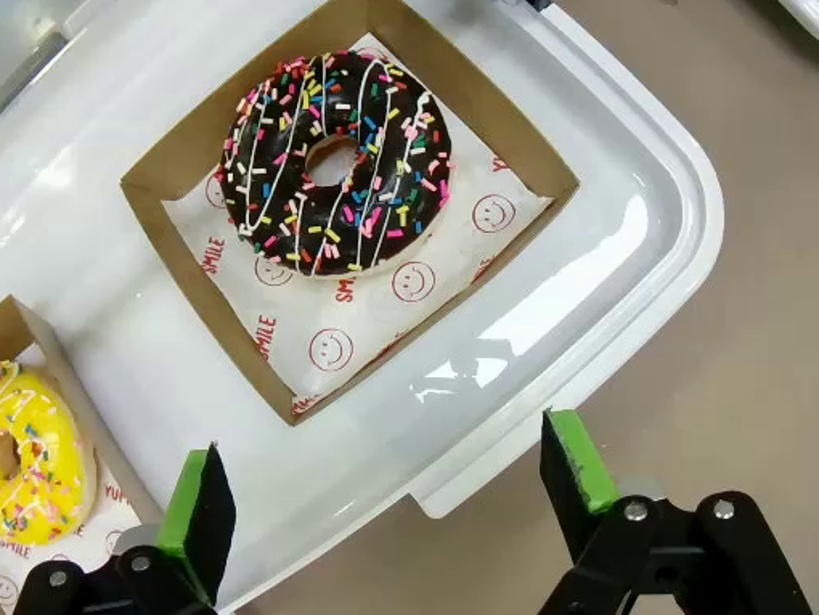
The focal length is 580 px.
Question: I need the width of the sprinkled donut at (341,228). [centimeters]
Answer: approx. 8.8 cm

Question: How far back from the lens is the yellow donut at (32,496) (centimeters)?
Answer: approx. 22.1 cm

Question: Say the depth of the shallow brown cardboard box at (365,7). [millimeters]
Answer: approx. 240 mm

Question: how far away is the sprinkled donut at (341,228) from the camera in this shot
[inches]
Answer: approx. 8.2 in

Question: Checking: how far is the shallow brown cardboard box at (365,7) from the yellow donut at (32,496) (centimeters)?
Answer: approx. 26.7 cm

